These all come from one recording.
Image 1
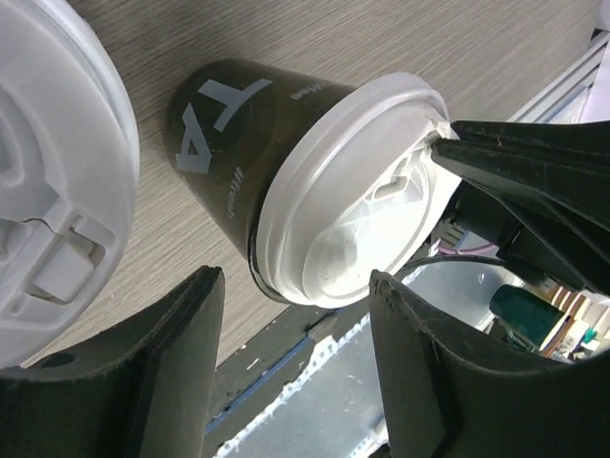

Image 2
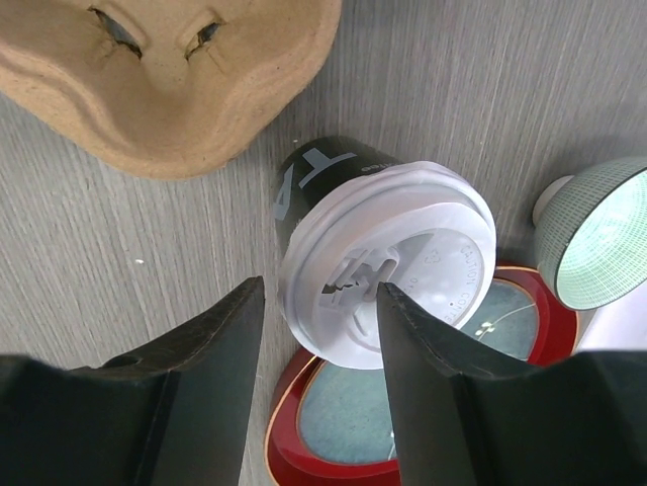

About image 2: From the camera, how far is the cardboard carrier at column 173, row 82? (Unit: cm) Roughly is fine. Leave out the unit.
16

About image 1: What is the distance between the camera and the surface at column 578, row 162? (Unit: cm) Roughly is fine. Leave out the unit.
12

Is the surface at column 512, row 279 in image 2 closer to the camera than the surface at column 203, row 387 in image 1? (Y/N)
N

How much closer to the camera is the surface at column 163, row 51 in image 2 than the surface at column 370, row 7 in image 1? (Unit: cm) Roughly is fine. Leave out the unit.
9

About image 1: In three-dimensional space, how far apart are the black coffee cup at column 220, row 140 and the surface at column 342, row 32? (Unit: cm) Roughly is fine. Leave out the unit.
13

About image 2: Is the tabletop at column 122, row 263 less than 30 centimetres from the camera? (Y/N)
Y

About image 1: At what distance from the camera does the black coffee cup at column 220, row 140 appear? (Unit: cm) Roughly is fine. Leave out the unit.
16

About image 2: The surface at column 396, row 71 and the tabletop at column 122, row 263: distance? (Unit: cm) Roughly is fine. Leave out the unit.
18

